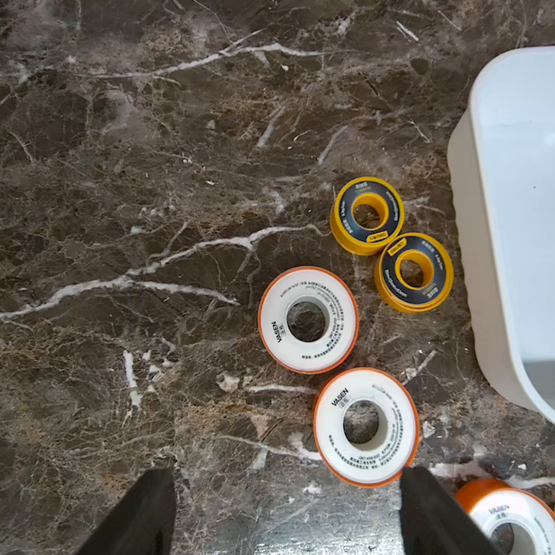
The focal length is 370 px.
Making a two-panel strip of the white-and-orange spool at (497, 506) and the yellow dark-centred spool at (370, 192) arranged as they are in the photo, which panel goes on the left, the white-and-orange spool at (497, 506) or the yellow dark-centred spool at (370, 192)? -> The yellow dark-centred spool
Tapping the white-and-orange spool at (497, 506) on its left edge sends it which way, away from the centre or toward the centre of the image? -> Away from the centre
